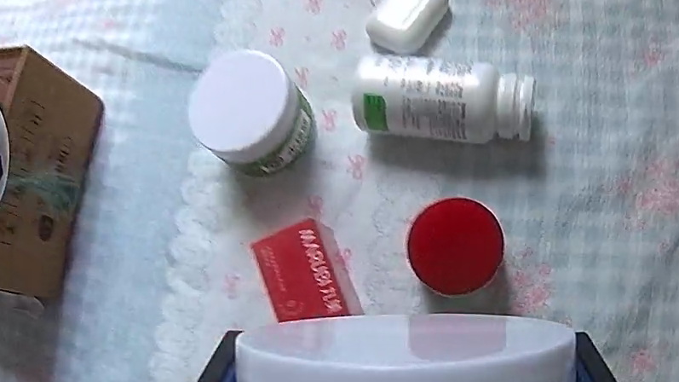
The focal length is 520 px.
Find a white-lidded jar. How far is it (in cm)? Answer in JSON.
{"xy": [248, 112], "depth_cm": 29.7}
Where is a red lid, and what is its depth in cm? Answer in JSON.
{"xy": [456, 245], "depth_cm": 27.6}
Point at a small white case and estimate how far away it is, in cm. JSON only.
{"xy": [404, 19], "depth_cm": 33.7}
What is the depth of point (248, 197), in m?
0.340
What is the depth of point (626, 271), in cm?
29.0
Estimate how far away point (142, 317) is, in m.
0.330
